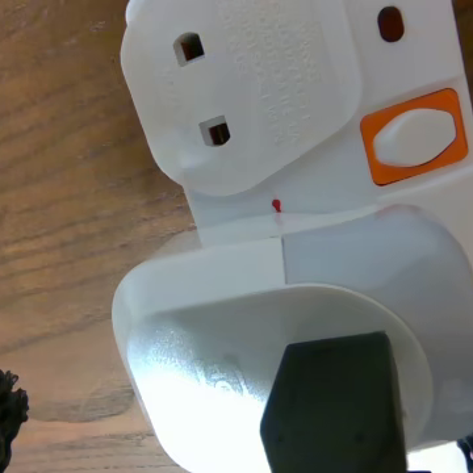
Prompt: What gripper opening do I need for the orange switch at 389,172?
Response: Approx. 0.8 inches.

